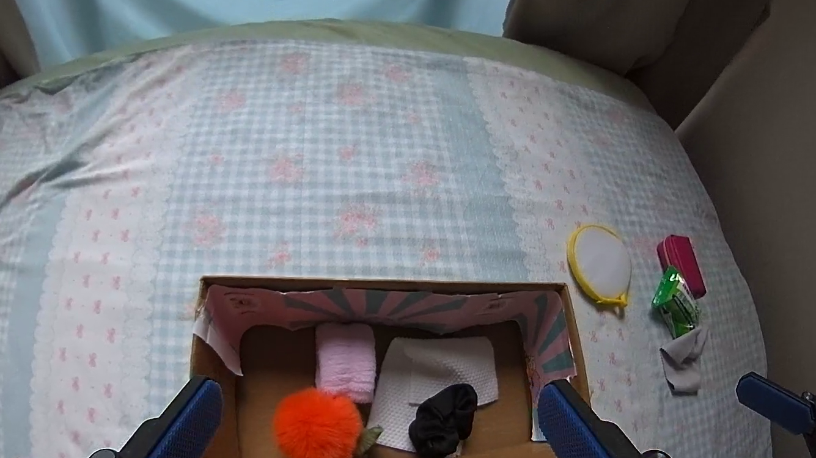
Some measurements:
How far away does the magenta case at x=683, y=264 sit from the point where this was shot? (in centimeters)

43.3 cm.

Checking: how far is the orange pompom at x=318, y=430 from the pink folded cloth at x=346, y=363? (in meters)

~0.067 m

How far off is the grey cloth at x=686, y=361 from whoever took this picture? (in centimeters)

40.9 cm, roughly.

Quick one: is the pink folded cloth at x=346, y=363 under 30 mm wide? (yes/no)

No.

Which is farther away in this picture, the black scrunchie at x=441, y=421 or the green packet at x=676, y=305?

The green packet sits farther back.

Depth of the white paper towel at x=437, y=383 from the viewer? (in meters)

About 0.361 m.

